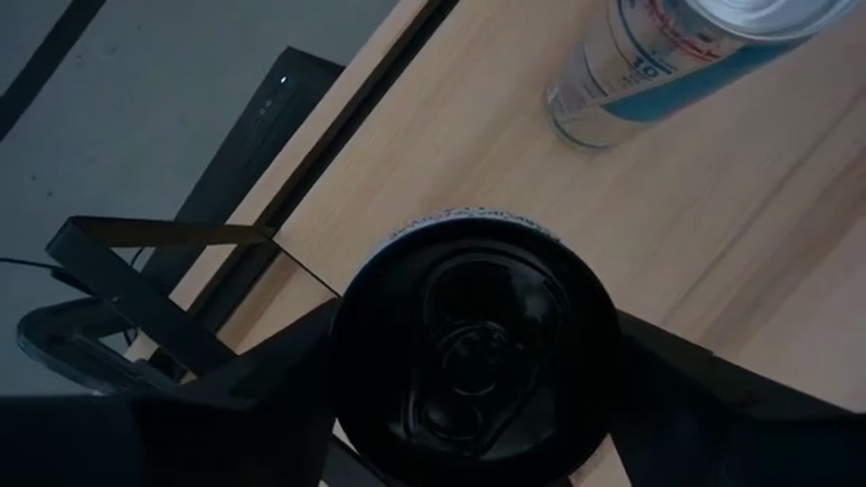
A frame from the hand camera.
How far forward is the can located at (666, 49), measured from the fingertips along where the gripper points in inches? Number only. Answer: 1.3
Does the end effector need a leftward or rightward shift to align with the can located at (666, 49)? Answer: right
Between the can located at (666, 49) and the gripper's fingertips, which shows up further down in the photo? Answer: the gripper's fingertips
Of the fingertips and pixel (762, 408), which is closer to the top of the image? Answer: the fingertips
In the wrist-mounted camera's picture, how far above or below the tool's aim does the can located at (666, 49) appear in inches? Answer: up: 2.6
